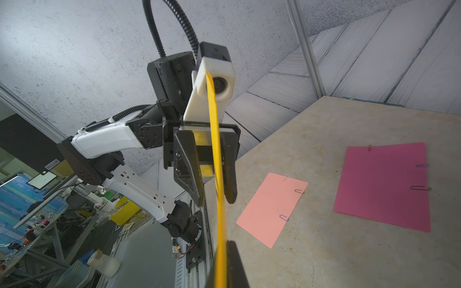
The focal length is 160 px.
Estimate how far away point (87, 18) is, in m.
0.490
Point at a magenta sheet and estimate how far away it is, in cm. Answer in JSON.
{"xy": [381, 187], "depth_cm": 35.7}
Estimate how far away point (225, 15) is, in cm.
57.0
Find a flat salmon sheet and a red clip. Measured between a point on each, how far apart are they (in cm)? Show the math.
Flat salmon sheet: at (271, 212), depth ≈ 46.7 cm
Red clip: at (369, 147), depth ≈ 43.4 cm
Offset in the image plane ≈ 30.8 cm
Depth offset = 46.7 − 43.4 = 3.3 cm
Total distance = √(offset in the image plane² + depth offset²) = √(30.8² + 3.3²) = 31.0 cm
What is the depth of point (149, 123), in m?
0.278
